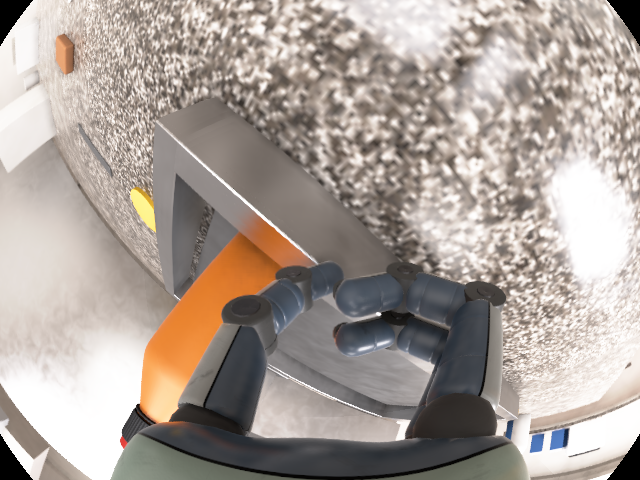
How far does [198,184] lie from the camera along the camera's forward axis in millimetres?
128

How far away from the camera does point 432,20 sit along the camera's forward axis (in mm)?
66

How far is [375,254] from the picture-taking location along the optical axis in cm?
16.8

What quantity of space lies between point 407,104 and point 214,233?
0.784 ft

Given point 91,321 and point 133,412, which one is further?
point 91,321

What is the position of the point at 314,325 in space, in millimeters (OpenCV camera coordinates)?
(-8, 124, 311)

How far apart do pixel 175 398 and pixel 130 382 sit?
79.0cm

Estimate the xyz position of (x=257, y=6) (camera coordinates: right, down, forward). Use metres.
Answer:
(-0.040, -0.151, 0.085)

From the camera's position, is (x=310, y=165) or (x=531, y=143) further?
(x=310, y=165)

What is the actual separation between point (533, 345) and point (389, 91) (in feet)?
1.135

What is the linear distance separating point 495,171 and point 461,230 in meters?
0.052

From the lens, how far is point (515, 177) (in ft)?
0.329

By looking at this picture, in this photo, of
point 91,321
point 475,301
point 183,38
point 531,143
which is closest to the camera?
point 475,301

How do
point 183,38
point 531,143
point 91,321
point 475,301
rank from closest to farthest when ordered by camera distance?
point 475,301
point 531,143
point 183,38
point 91,321

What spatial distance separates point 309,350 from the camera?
41.1cm

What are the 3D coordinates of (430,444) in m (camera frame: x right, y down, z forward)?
(0.018, 0.034, 0.023)

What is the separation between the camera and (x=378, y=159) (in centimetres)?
13.6

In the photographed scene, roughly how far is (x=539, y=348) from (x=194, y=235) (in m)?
0.524

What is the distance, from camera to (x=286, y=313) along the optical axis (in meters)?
0.090

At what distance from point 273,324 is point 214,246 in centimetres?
22.5

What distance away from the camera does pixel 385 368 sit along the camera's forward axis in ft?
1.110

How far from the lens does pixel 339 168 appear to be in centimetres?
15.2

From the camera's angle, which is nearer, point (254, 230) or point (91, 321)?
point (254, 230)
